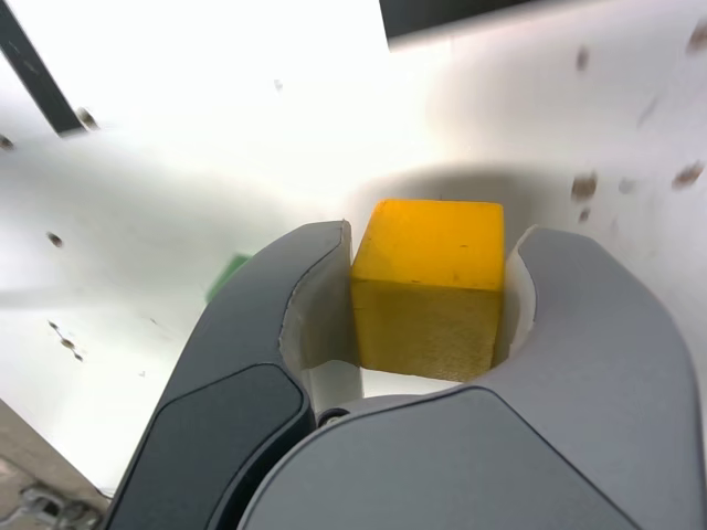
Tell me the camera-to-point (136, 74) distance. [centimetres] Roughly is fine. around 21 centimeters
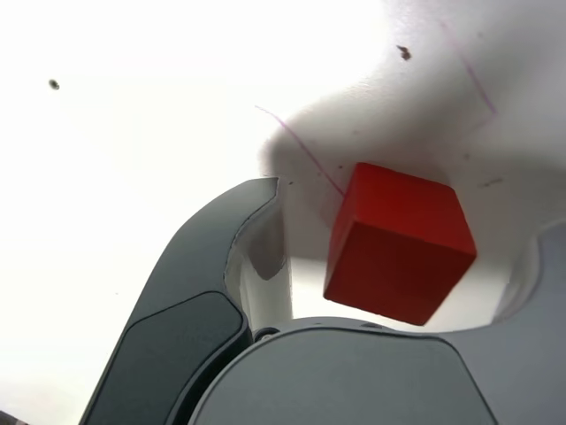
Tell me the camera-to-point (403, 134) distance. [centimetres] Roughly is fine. around 13 centimeters
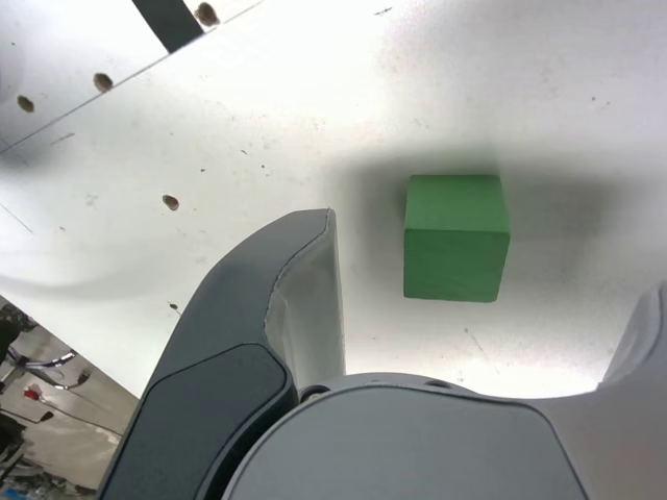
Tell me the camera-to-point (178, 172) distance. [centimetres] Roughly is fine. around 21 centimeters
